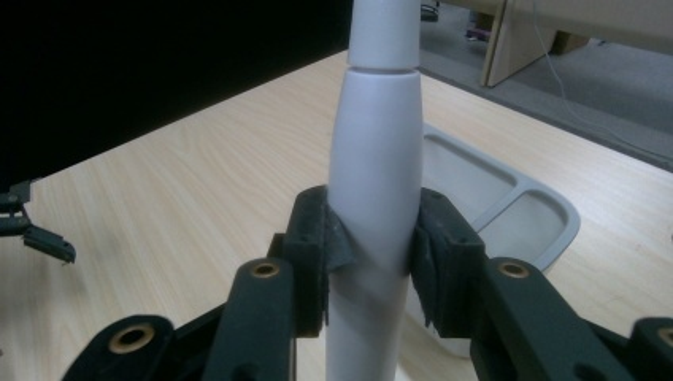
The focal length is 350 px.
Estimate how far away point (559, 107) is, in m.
1.41
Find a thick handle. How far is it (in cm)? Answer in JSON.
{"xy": [373, 159], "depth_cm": 8.1}
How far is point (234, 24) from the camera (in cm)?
90.9
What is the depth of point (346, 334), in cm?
9.7
